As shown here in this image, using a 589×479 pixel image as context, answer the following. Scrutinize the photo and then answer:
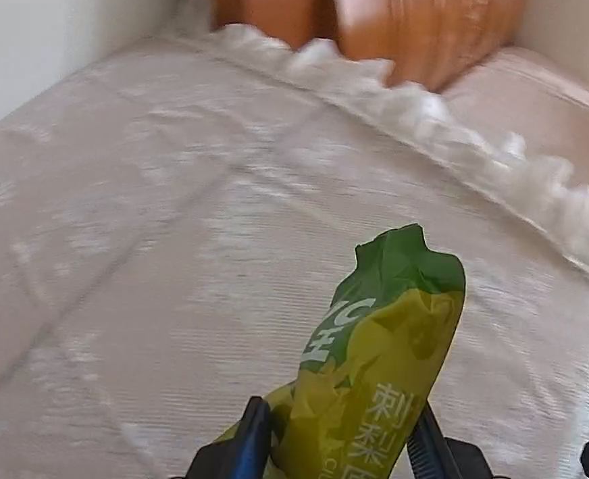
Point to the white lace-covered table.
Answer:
[108, 278]

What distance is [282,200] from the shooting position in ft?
0.956

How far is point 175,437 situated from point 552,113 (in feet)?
4.424

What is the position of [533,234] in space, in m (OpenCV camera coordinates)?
(0.187, -0.011, 0.291)

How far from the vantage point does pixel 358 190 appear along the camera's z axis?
305 mm

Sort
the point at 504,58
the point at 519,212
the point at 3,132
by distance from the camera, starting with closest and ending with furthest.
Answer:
the point at 519,212
the point at 3,132
the point at 504,58

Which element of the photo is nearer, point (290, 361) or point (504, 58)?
point (290, 361)

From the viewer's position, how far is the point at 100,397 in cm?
19.5

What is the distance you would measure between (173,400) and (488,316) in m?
0.198

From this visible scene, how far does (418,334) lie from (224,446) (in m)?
0.056

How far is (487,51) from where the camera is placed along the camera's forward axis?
3.853 feet

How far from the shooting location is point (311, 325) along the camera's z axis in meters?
0.233

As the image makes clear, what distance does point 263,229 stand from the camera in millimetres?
274

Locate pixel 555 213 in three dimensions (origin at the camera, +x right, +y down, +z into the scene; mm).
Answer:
(213, -30, 297)

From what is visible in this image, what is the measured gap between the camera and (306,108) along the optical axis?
362 millimetres

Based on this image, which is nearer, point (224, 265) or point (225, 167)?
point (224, 265)

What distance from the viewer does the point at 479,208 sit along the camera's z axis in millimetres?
306

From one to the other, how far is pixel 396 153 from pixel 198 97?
18.8cm
